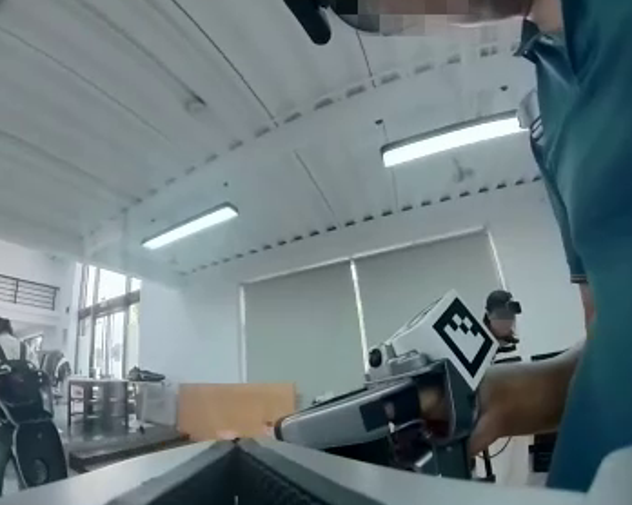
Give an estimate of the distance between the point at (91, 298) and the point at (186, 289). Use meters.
2.673 m

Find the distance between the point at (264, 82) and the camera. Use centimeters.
164.7 cm

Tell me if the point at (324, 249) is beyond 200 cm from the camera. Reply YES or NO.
YES

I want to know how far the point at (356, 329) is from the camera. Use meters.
3.482 m

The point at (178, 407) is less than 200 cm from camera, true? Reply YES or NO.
NO

